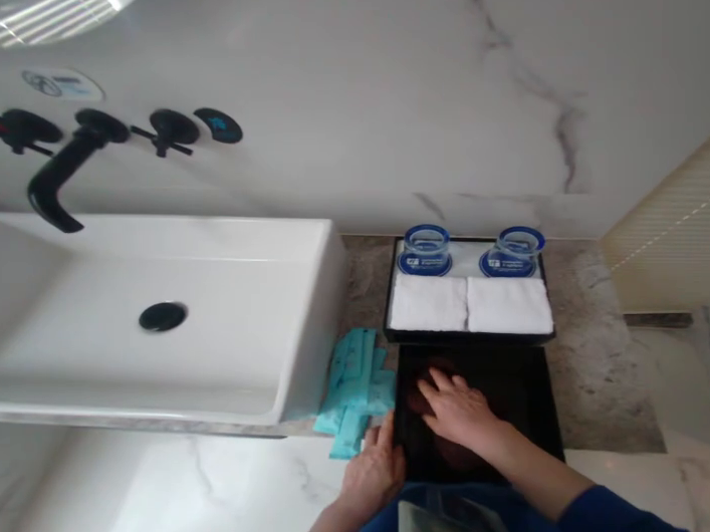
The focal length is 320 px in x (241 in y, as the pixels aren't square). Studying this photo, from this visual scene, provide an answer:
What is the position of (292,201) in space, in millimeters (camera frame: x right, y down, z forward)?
(-105, -151, 623)

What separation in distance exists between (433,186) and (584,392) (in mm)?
518

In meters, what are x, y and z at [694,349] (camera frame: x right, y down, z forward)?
(1.512, 0.488, 1.137)

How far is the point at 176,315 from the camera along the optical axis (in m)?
0.63

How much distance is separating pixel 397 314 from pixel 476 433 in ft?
0.74

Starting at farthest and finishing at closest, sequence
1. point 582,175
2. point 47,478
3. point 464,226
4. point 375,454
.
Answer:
1. point 47,478
2. point 464,226
3. point 582,175
4. point 375,454

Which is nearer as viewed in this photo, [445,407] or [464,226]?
[445,407]

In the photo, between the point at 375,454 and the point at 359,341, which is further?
the point at 359,341

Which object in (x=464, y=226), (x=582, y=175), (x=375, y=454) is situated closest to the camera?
(x=375, y=454)

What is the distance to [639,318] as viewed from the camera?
1.21 metres

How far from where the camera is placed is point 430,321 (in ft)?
1.43

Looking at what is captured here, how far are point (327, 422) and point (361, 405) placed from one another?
6.5 centimetres

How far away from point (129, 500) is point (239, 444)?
1.932 ft

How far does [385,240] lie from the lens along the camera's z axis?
28.52 inches

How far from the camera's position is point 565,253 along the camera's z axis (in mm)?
594

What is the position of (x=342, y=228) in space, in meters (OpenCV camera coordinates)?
(-0.018, -0.100, 0.678)

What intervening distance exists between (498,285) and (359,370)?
0.28m

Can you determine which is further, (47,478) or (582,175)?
(47,478)

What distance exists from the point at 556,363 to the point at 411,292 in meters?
0.31

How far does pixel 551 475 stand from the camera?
252 mm

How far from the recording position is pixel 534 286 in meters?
0.43

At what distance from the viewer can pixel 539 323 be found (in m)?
0.41

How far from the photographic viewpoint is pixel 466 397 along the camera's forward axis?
15.19 inches
